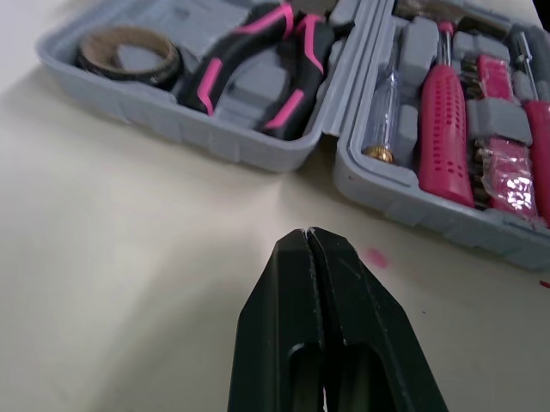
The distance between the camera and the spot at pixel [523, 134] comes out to 6 inches.
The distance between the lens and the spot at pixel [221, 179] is 6 inches.
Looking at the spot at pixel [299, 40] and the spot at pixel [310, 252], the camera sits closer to the spot at pixel [310, 252].
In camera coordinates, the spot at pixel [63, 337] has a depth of 4 inches.
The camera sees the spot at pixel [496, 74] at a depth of 7 inches.
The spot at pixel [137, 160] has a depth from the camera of 6 inches.
